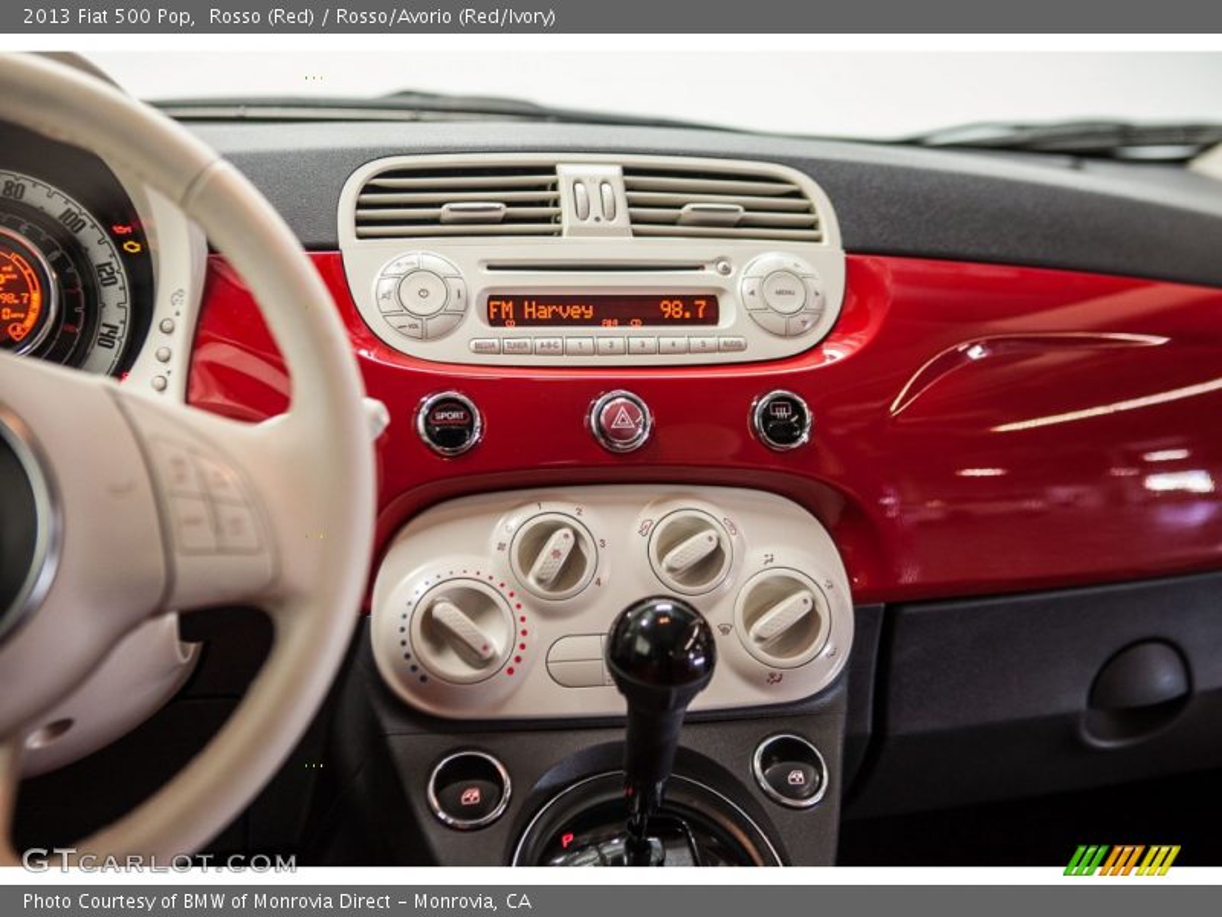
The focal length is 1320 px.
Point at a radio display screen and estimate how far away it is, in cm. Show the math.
Position in the image: (601, 309)
Endpoints: (488, 312), (717, 309)
Apparent size = √((717 − 488)² + (312 − 309)²) = 229 px
True size ≈ 13.5 cm
Depth = focal length × true size / apparent size = 1320 × 13.5 / 229 = 77.8 cm
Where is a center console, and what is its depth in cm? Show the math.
Position in the image: (614, 575)
Endpoints: (584, 159), (614, 862)
Apparent size = √((614 − 584)² + (862 − 159)²) = 704 px
True size ≈ 40.5 cm
Depth = focal length × true size / apparent size = 1320 × 40.5 / 704 = 75.9 cm
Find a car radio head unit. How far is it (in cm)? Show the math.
Position in the image: (591, 260)
Endpoints: (344, 251), (843, 269)
Apparent size = √((843 − 344)² + (269 − 251)²) = 499 px
True size ≈ 29.8 cm
Depth = focal length × true size / apparent size = 1320 × 29.8 / 499 = 78.8 cm
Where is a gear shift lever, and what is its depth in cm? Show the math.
Position in the image: (656, 699)
Endpoints: (634, 864), (668, 598)
Apparent size = √((668 − 634)² + (864 − 598)²) = 268 px
True size ≈ 12.5 cm
Depth = focal length × true size / apparent size = 1320 × 12.5 / 268 = 61.6 cm
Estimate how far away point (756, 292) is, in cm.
79.5
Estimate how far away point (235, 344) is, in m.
0.730
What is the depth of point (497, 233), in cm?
78.3
